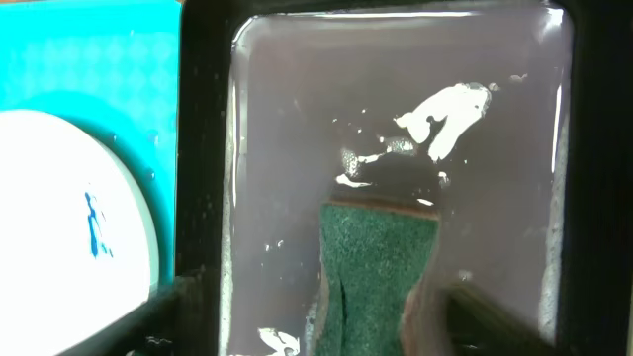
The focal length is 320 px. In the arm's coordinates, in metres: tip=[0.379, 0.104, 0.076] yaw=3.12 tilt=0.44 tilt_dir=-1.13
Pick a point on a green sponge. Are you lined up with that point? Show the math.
Green sponge: pixel (379, 236)
Spot straight below the gripper: (338, 247)
Error right in the image ≈ 0.019 m
Error up in the image ≈ 0.006 m
Image right, in the arm's axes = (cos(yaw), sin(yaw)) = (cos(3.12), sin(3.12)) = (-1.000, 0.022)
Image up, in the arm's axes = (-sin(yaw), cos(yaw)) = (-0.022, -1.000)
Move = error right · image right + error up · image up = 0.019 · (-1.000, 0.022) + 0.006 · (-0.022, -1.000) = (-0.019, -0.006) m
New position = tip + move = (0.379, 0.104) + (-0.019, -0.006) = (0.360, 0.098) m
Distance to move = √((-0.019)² + (-0.006)²) = 0.01992 m
Lined up (within 0.02 m)? 0.01992 < 0.02, so yes
